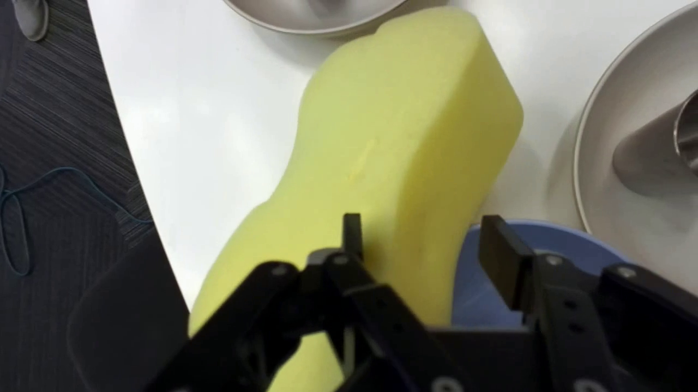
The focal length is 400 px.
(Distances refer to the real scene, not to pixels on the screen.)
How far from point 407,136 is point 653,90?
0.210 m

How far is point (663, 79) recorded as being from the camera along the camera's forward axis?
27.4cm

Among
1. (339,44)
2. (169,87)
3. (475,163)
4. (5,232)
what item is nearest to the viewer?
(475,163)

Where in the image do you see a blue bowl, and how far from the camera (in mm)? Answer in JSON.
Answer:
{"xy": [474, 288], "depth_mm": 274}

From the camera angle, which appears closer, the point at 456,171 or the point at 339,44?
the point at 456,171

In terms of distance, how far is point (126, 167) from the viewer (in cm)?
126.5

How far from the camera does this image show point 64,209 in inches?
51.30

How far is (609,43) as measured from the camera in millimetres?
291

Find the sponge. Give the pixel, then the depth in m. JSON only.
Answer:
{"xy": [382, 125], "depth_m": 0.192}

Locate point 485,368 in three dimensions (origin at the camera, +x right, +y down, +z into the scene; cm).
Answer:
(2.8, 3.6, 8.4)

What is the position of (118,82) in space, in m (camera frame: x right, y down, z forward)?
(-0.229, -0.112, 0.393)

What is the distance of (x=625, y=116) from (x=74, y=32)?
64.16 inches

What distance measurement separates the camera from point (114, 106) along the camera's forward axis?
4.250 ft

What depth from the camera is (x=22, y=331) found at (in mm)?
1292

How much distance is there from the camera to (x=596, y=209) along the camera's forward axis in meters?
0.272

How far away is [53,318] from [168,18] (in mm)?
1300

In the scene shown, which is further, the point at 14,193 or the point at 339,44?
the point at 14,193

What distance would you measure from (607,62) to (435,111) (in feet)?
0.637

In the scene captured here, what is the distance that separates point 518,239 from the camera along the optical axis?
0.143 m
